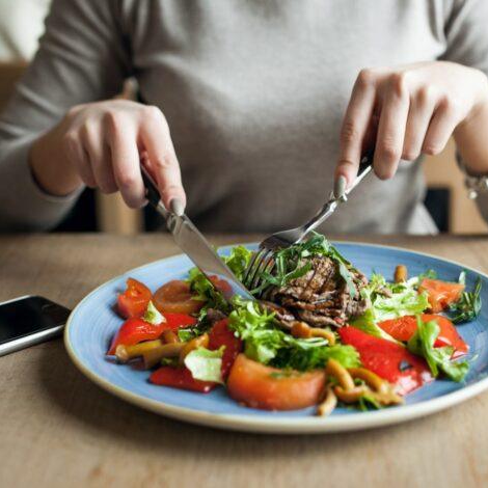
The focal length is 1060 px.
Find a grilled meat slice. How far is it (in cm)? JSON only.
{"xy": [322, 295], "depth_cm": 60.8}
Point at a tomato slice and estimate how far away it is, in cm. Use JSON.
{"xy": [273, 385], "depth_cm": 51.8}
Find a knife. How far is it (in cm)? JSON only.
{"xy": [193, 242], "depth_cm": 61.8}
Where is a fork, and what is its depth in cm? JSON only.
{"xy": [300, 232], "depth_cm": 65.7}
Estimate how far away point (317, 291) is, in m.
0.611
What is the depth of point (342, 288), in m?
0.610
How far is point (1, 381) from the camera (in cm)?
56.5
